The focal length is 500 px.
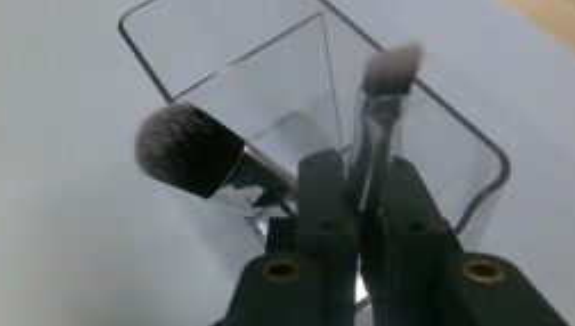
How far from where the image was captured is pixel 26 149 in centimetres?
28.9

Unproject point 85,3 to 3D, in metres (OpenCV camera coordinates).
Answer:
(-0.141, -0.112, 0.353)

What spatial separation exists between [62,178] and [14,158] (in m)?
0.04

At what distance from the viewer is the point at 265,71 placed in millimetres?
175

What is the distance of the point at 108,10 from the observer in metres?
0.34

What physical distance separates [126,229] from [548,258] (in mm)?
194

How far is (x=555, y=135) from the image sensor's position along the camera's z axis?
230mm

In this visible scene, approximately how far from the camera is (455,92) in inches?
10.00

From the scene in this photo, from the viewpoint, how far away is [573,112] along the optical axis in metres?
0.23

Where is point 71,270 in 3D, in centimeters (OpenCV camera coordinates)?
(-10.3, 5.2, 24.2)

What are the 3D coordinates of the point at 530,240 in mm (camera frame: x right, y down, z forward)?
(104, 33, 207)

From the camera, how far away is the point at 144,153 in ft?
0.38

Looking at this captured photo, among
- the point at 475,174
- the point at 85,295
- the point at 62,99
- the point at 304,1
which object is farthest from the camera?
the point at 62,99

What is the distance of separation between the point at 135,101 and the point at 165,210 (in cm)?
7.9

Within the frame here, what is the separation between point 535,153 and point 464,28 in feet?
0.29

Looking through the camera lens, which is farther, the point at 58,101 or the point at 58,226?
the point at 58,101

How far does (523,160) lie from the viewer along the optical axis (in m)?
0.23

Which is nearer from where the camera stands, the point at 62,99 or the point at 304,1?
the point at 304,1

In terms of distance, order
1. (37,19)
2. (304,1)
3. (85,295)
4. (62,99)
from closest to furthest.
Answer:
1. (304,1)
2. (85,295)
3. (62,99)
4. (37,19)

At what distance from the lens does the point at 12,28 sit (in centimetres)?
35.2

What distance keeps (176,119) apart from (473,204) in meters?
0.07

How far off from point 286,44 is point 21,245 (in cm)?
18.0

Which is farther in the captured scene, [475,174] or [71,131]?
[71,131]
